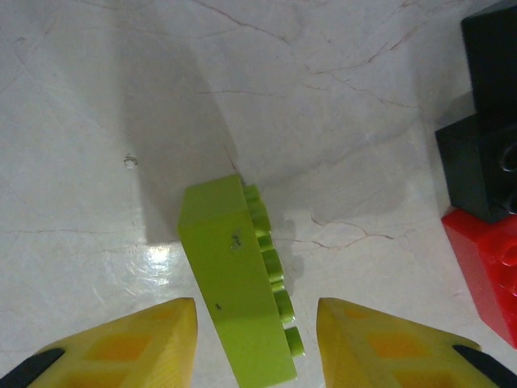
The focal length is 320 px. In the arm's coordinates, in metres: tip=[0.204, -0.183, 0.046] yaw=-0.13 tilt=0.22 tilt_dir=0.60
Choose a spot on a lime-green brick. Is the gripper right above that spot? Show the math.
Lime-green brick: at (238, 279)
Spot straight below the gripper: (256, 315)
Error right in the image ~ -0.006 m
Error up in the image ~ 0.013 m
Image right, in the arm's axes = (cos(yaw), sin(yaw)) = (cos(-0.13), sin(-0.13)) = (0.992, -0.130)
Image up, in the arm's axes = (-sin(yaw), cos(yaw)) = (0.130, 0.992)
Move = error right * image right + error up * image up = -0.006 * (0.992, -0.130) + 0.013 * (0.130, 0.992) = (-0.004, 0.014) m
Target = tip + move = (0.204, -0.183) + (-0.004, 0.014) = (0.200, -0.169) m
Length of the move = sqrt((-0.004)**2 + 0.014**2) = 0.015 m
Lined up (within 0.02 m)? 0.015 < 0.02, so yes
